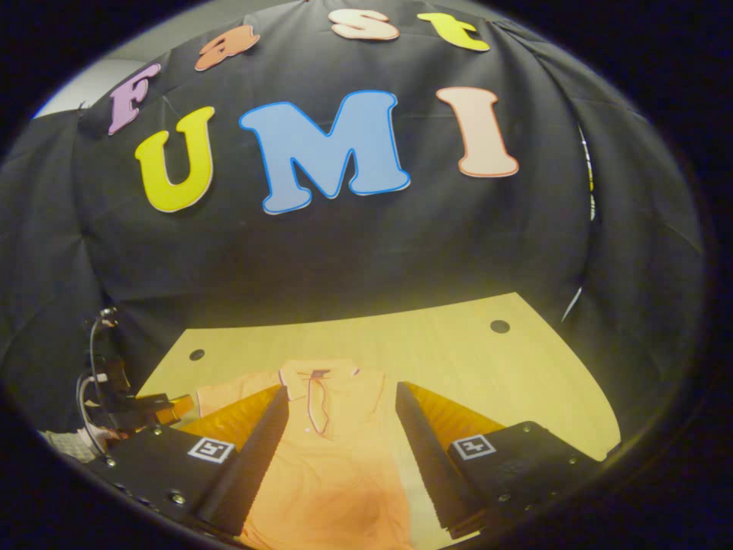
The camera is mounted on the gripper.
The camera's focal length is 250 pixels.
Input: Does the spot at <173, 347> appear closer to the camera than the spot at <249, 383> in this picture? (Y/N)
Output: N.
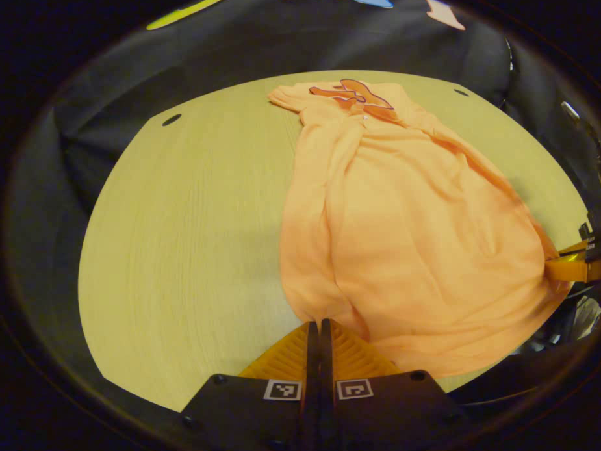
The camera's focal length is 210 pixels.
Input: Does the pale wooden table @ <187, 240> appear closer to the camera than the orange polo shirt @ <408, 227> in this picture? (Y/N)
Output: N.
